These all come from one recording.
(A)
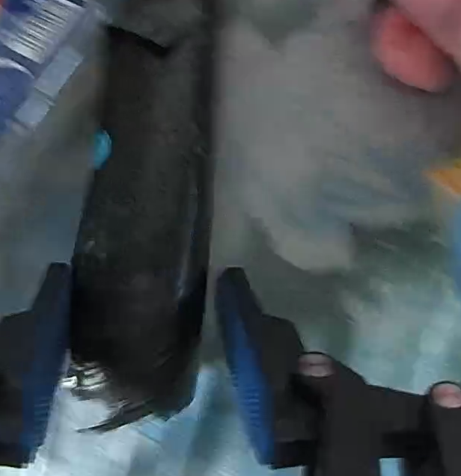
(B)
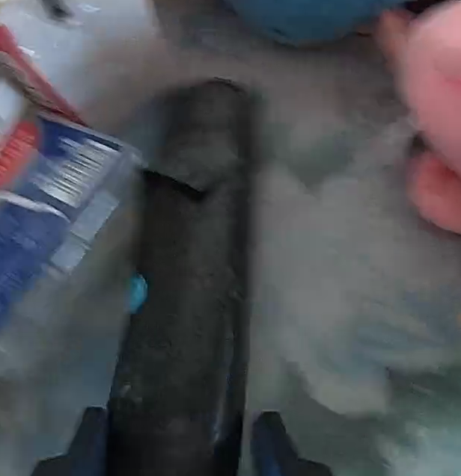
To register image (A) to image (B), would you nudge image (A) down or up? down
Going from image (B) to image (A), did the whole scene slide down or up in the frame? up
